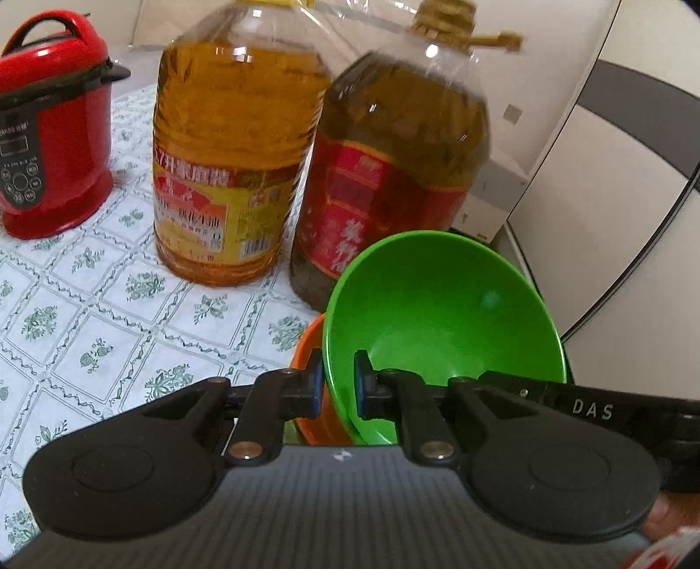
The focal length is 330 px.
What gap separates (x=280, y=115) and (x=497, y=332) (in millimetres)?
235

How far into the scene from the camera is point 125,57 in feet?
2.991

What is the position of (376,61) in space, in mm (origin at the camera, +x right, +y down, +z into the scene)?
(27, -166, 210)

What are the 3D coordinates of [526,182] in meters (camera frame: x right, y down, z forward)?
(0.837, -0.431, 1.271)

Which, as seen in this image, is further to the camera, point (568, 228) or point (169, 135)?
point (568, 228)

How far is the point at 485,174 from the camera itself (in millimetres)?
1275

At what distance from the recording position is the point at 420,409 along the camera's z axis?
0.079 m

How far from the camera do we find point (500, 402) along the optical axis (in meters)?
0.081

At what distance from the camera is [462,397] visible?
85 millimetres

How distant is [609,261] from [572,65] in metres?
1.039

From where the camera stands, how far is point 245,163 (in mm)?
259

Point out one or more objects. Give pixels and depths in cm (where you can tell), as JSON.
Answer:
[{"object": "orange bowl", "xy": [311, 336]}, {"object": "green bowl", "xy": [441, 307], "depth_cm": 21.1}, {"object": "floral tablecloth", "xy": [110, 316], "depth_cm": 27.2}, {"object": "red pressure cooker", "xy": [52, 131]}]

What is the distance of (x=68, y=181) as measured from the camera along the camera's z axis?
0.288m

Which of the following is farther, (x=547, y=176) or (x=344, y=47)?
(x=547, y=176)

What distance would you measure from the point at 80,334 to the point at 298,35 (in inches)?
13.64

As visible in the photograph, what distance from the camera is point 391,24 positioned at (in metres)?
1.109

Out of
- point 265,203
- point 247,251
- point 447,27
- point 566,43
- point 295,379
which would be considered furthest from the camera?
point 566,43

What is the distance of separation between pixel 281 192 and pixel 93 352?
0.245 metres
